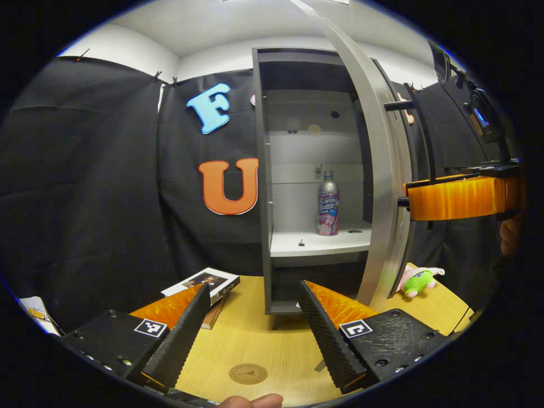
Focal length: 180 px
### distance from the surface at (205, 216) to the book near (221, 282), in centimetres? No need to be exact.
38 cm

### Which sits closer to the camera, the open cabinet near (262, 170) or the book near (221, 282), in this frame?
the open cabinet

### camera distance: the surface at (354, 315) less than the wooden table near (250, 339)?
yes

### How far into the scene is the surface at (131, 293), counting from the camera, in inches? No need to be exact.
23 in

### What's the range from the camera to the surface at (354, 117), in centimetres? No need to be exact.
59 cm

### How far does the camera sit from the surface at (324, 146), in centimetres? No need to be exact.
61 cm

